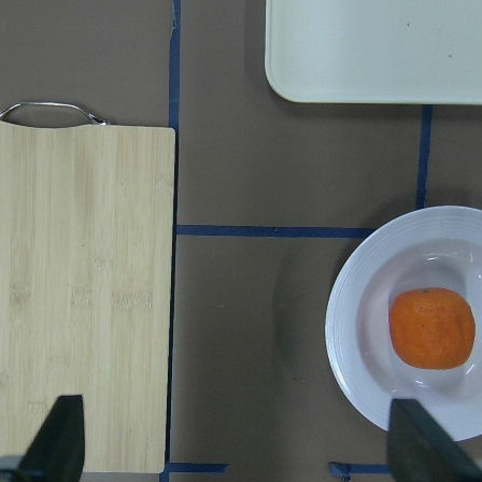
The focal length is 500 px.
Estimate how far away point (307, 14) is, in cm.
46.0
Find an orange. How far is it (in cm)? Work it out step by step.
Location: (431, 320)
Endpoints: (432, 288), (432, 368)
Apparent span = 368 − 288 = 80 px
Real span ≈ 7.1 cm
Distance from the camera = focal length × real span / apparent span = 500 × 7.1 / 80 = 44.4 cm
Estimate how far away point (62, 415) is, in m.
0.13
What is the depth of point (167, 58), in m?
0.46
